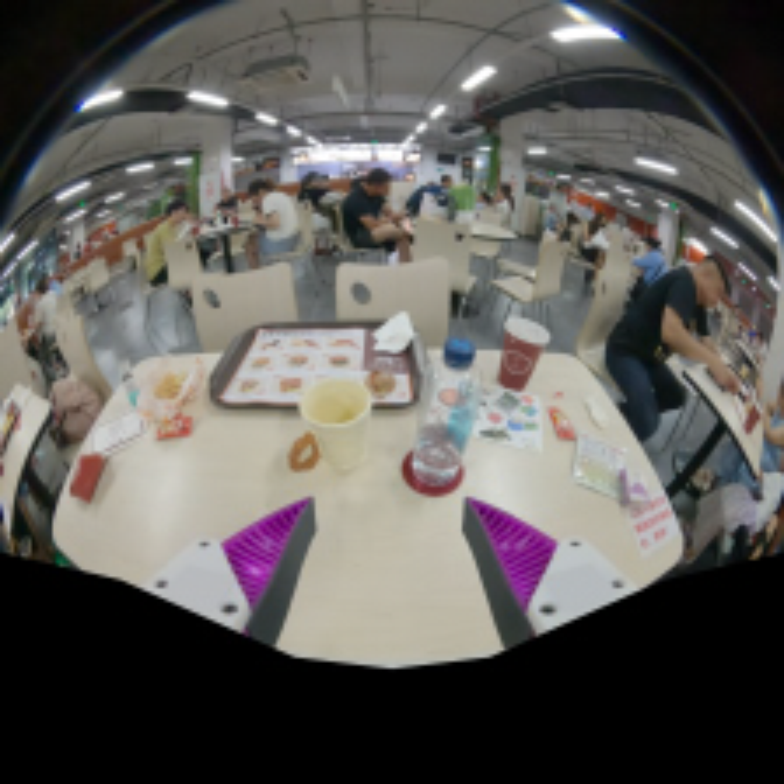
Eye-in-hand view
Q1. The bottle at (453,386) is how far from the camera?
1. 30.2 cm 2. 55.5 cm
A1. 1

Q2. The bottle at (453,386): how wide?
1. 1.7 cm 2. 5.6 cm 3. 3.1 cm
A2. 2

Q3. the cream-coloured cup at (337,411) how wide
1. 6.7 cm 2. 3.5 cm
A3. 1

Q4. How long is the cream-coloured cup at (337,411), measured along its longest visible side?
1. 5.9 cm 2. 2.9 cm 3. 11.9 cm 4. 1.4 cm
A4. 3

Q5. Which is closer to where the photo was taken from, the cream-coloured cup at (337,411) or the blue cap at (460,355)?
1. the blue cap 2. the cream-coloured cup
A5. 1

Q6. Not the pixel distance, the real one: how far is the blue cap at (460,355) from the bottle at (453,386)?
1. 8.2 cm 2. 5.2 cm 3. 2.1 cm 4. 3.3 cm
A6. 4

